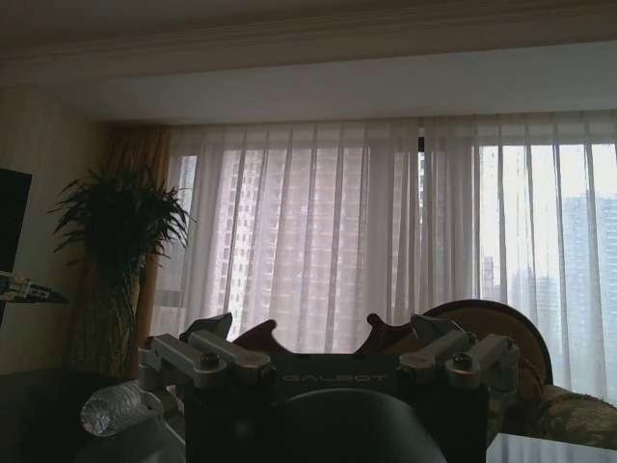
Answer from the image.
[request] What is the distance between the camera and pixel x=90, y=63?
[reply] approx. 229.5cm
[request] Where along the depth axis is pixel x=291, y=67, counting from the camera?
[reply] approx. 203.0cm
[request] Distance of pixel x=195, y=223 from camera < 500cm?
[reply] yep
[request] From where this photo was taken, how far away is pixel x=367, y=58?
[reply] approx. 190.2cm
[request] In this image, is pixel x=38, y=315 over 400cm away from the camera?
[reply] nope
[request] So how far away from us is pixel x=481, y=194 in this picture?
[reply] approx. 252.3cm
